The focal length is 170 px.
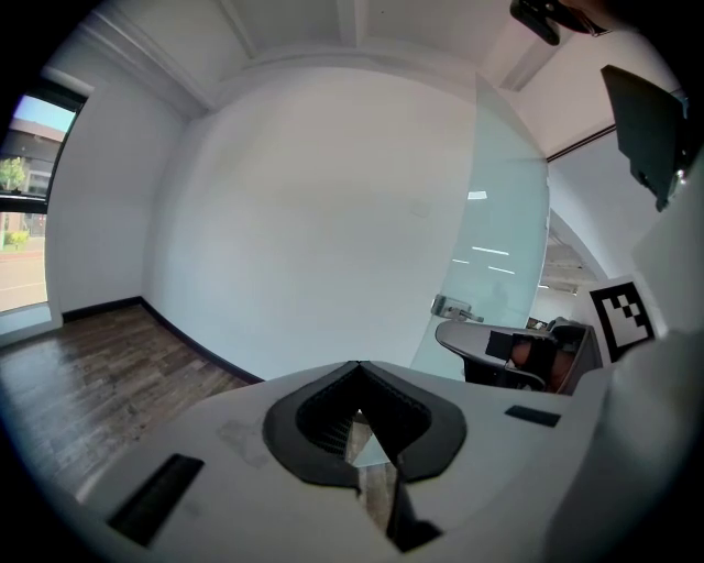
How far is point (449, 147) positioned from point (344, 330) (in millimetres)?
1259

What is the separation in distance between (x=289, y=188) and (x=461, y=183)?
3.262ft

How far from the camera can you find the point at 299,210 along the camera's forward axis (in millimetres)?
846

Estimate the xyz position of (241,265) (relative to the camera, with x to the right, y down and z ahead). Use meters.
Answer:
(-0.682, -0.088, 0.894)

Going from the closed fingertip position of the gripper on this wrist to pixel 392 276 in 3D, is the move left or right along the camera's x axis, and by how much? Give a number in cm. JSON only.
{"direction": "right", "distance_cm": 19.3}

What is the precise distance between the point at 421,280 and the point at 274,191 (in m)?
0.97

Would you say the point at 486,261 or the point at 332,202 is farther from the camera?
the point at 332,202

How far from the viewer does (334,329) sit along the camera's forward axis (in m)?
0.90

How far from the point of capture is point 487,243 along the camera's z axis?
589 mm

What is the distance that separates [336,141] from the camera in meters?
0.79

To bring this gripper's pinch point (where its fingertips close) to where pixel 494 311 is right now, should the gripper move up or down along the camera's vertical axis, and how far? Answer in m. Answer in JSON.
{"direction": "down", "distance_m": 0.100}

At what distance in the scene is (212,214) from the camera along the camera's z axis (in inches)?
34.34

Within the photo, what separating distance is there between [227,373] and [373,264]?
51.76 inches

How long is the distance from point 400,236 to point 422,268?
0.21 m

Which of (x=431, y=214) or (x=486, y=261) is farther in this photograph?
(x=431, y=214)

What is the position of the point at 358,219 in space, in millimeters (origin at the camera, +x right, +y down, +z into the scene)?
(21, -317, 837)

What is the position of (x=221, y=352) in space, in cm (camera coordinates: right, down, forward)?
(-96.9, 53.3, 97.1)

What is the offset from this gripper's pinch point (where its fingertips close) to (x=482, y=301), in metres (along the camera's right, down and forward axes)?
(0.561, 0.044, 0.516)

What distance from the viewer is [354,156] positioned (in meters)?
0.80

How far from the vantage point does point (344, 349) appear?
914 mm

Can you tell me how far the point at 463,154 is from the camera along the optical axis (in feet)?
2.52

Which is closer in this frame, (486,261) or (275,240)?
(486,261)

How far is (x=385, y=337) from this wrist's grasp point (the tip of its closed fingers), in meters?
0.85

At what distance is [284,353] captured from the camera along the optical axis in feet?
3.08

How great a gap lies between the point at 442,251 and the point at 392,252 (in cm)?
28.7
